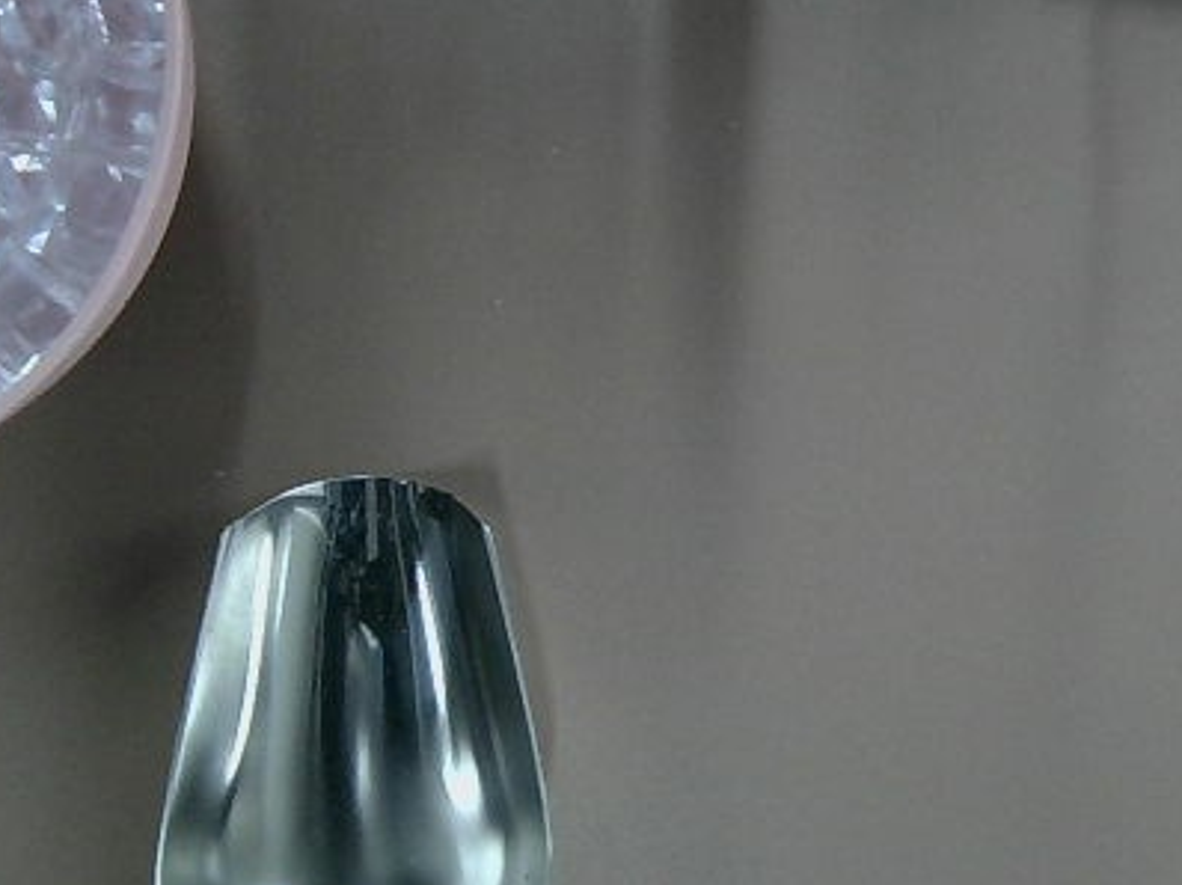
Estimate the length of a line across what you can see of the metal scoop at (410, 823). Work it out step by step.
Real size ≈ 9.7 cm
Endpoints: (167, 786), (549, 845)
Size in the image = √((549 − 167)² + (845 − 786)²) = 387 px
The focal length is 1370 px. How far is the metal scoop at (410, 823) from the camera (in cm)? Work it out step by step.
Depth = focal length × real size ÷ size in the image = 1370 × 9.7 ÷ 387 = 34.3 cm
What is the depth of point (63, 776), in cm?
37.3
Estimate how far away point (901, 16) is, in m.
0.39
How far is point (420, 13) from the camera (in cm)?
37.8
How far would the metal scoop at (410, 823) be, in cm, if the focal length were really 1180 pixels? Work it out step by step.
Depth = focal length × real size ÷ size in the image = 1180 × 9.7 ÷ 387 = 29.6 cm
